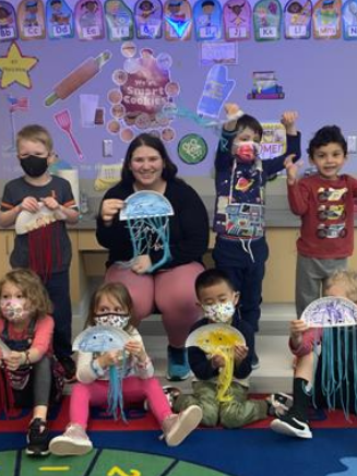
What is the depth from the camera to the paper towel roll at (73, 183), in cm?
418.8
